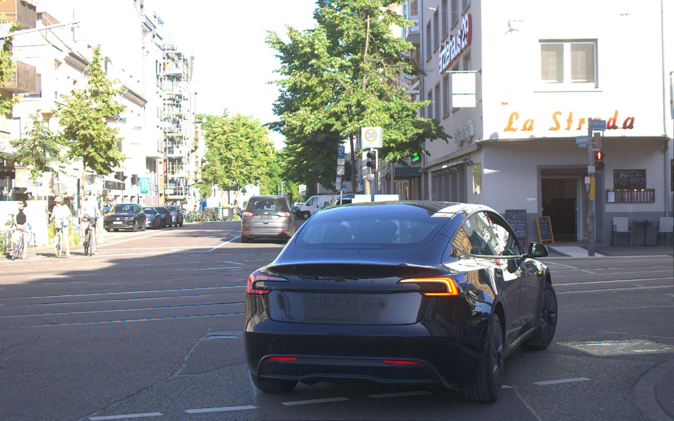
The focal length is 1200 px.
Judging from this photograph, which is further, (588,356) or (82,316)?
(82,316)

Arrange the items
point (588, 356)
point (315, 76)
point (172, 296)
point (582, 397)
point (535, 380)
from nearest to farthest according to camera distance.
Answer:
1. point (582, 397)
2. point (535, 380)
3. point (588, 356)
4. point (172, 296)
5. point (315, 76)

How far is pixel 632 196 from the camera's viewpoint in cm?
3671

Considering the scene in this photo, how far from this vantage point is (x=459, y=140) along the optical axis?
46646mm

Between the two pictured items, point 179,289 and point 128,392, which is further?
point 179,289

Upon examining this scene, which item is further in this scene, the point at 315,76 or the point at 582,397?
the point at 315,76

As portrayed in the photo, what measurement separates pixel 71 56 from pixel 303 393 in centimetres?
6374

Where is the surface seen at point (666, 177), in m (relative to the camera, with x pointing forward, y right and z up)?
(36.72, 10.14, 0.87)

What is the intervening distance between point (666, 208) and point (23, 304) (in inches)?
979

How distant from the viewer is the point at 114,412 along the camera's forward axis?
8.39 meters

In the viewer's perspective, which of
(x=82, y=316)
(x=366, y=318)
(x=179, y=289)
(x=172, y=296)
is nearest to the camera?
(x=366, y=318)

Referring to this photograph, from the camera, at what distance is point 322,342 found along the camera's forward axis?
7966 mm

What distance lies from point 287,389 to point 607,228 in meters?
29.8

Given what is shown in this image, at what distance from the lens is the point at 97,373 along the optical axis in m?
9.95

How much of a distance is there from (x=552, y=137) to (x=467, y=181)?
10.5 m

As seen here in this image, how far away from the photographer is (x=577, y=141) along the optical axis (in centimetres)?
3668

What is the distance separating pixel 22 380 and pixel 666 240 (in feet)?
97.7

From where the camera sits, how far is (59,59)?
223ft

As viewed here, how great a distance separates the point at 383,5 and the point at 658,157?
10.3 m

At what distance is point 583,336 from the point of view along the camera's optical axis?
40.9 ft

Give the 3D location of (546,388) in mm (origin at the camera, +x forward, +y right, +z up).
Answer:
(9300, 1638, -1402)

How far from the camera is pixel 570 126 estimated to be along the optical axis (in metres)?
35.5

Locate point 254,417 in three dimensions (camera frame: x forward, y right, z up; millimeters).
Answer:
(8141, -541, -1421)
